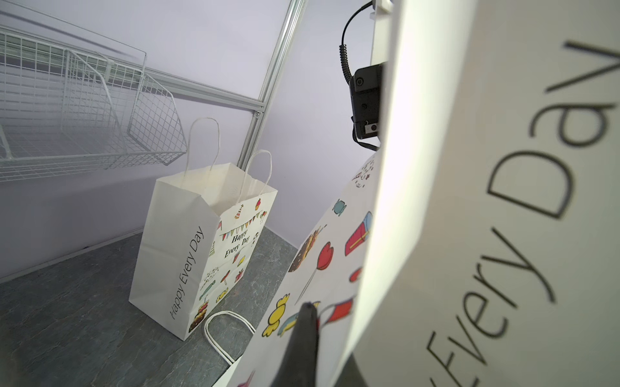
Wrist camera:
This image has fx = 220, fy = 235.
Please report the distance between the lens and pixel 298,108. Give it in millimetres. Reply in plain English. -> Its depth is about 792 millimetres.
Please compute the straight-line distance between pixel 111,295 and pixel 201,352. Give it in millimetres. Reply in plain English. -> Approximately 211 millimetres.
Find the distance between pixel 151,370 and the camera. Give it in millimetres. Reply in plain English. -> Roughly 368 millimetres.
